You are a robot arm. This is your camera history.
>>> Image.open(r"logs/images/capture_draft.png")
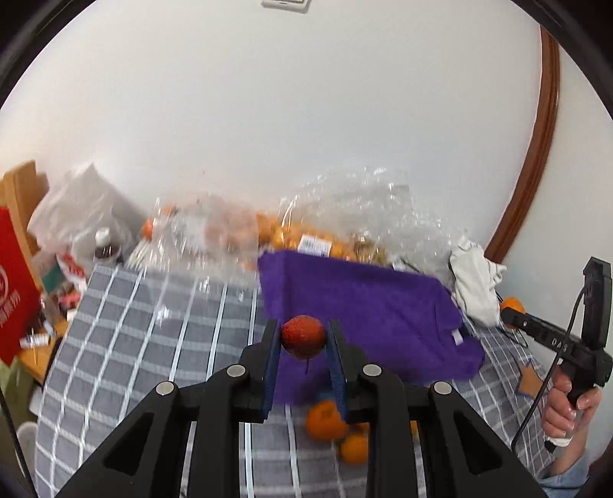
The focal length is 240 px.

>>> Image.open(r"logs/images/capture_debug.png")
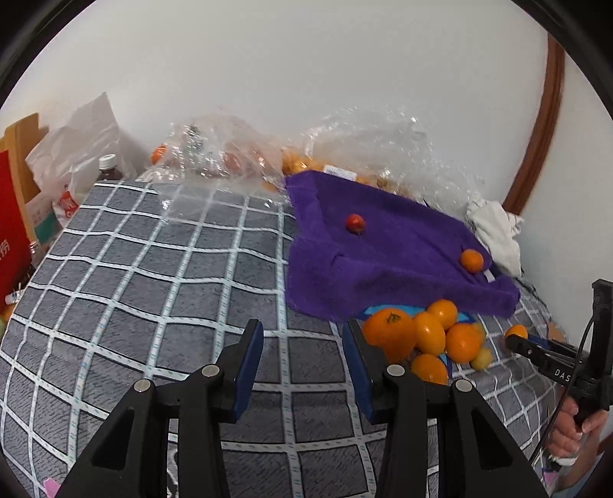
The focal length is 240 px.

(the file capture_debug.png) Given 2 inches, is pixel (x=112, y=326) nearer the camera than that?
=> nope
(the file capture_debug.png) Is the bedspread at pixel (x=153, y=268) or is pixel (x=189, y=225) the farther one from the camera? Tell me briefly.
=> Pixel (x=189, y=225) is more distant.
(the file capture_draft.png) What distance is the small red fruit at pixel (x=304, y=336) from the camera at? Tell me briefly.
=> Looks like 4.3 inches.
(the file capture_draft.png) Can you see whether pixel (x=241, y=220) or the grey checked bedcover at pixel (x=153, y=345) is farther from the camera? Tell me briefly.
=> Pixel (x=241, y=220) is farther.
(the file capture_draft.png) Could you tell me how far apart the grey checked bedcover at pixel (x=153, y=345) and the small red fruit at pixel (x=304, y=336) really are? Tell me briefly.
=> Around 8.2 inches, point to point.
